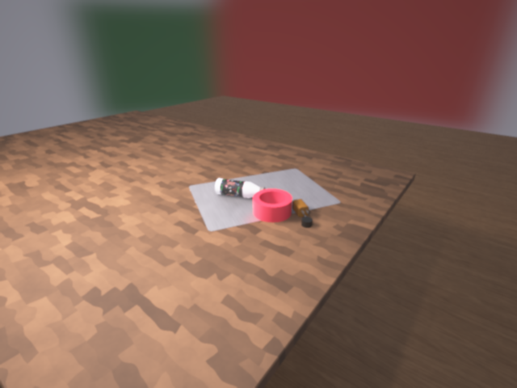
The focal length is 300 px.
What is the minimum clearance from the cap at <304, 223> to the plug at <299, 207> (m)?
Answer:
About 0.010 m.
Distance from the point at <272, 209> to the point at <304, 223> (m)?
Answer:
About 0.092 m.
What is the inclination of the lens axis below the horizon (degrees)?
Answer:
About 27°.
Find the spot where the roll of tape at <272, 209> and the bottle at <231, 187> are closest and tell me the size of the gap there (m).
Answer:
About 0.014 m.
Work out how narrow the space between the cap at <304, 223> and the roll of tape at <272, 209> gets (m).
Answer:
About 0.043 m.
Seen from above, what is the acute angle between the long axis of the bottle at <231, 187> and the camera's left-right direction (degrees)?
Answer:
About 16°.
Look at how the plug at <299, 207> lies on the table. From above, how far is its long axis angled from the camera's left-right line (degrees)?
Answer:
About 74°.
